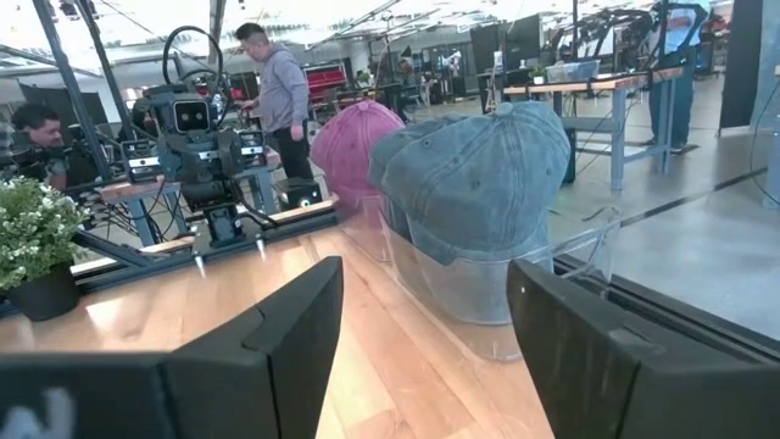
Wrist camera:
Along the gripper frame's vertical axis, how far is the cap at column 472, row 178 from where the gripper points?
3.4 cm down.
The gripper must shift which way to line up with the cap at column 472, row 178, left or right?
Right.
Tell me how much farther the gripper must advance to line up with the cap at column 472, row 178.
About 24.7 cm.
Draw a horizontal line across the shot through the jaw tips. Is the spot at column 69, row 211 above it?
Yes.
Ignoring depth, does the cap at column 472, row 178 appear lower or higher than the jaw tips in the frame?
Higher.
